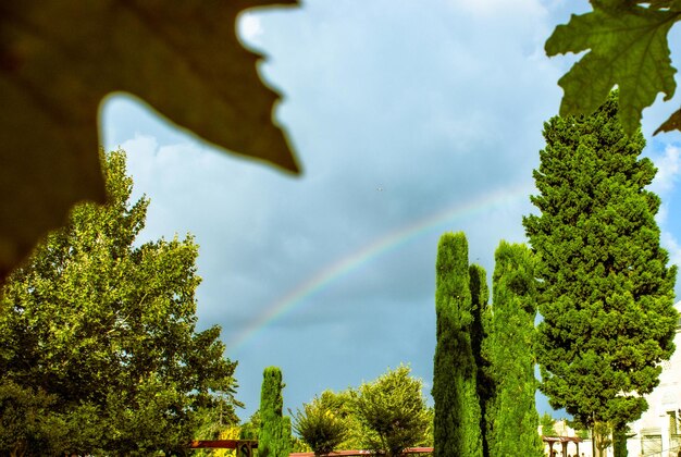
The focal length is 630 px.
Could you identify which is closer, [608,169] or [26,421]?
[26,421]

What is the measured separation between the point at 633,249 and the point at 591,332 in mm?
2361

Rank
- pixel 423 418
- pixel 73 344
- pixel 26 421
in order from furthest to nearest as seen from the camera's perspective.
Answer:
pixel 423 418 > pixel 73 344 > pixel 26 421

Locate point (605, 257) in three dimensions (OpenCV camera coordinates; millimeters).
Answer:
(6758, 735, 15969)

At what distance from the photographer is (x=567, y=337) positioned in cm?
1591

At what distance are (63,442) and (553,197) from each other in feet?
43.1

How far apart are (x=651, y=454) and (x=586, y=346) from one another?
9327mm

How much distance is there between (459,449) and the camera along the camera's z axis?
12.7 meters

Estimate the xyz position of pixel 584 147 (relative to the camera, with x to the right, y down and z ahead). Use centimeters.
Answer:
(656, -218, 1681)

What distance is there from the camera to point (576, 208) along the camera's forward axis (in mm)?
16469

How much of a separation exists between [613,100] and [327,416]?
516 inches

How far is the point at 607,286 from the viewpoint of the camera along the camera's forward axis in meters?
15.8

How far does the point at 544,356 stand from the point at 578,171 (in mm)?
4986

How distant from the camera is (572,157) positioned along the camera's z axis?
670 inches

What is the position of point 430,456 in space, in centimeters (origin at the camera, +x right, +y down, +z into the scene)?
(298, 757, 2078)

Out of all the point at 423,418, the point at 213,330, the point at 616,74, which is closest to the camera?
the point at 616,74

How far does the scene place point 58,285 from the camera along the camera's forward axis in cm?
1534

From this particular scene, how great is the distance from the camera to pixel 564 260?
16.4 m

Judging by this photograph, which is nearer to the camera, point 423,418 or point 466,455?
point 466,455

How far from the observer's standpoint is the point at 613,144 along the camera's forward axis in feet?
55.4

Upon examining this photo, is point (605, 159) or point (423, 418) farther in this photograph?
point (423, 418)

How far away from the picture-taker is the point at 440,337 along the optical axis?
45.2 ft

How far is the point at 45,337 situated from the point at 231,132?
16783mm
